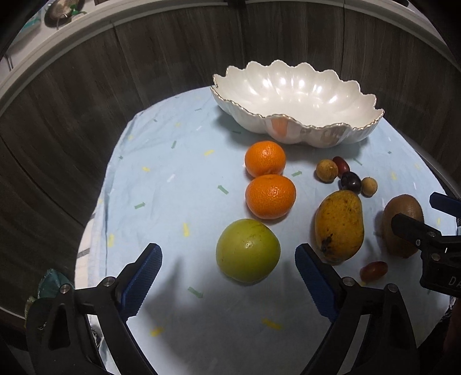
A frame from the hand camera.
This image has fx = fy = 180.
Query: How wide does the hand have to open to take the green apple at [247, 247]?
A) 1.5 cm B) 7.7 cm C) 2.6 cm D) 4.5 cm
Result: D
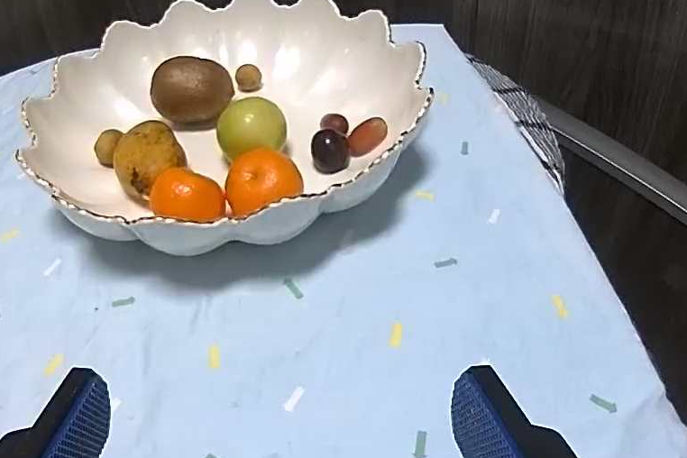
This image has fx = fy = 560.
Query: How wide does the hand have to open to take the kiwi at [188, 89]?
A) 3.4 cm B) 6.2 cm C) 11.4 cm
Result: B
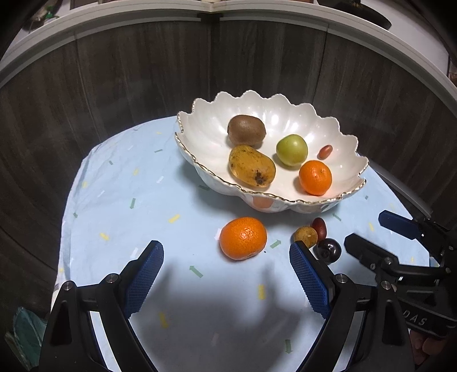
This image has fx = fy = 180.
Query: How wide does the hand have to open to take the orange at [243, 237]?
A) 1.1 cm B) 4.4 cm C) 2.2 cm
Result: B
